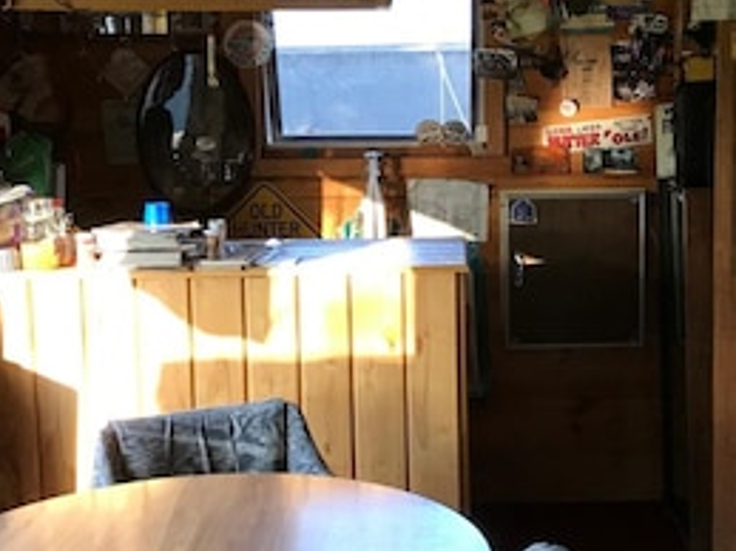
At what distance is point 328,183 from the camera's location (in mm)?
5072

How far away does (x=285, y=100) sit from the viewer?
5126mm

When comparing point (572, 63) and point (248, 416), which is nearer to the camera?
point (248, 416)

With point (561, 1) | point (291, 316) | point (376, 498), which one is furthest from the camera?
point (561, 1)

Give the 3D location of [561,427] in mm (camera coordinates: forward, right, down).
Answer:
(5102, 691, 543)

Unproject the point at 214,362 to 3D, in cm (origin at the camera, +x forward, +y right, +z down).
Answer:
(393, -42, 24)

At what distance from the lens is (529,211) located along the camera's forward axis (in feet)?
16.4

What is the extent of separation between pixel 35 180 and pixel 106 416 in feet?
3.48

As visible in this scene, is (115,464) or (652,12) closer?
(115,464)

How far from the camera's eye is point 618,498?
16.8ft

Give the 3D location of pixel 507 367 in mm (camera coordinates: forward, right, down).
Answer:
(5091, 496, 329)

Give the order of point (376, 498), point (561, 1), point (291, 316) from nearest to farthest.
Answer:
point (376, 498)
point (291, 316)
point (561, 1)

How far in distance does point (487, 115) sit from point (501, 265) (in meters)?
0.53

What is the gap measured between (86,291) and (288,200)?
1.33m

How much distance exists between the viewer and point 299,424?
3375 millimetres

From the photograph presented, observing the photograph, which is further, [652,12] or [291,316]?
[652,12]

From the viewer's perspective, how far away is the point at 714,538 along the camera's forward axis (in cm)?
448

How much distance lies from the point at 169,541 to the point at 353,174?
2526mm

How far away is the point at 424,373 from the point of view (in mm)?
3874

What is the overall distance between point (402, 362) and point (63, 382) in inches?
36.7

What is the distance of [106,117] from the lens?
5114 millimetres

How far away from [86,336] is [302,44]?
1600 millimetres

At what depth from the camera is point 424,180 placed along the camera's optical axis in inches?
198
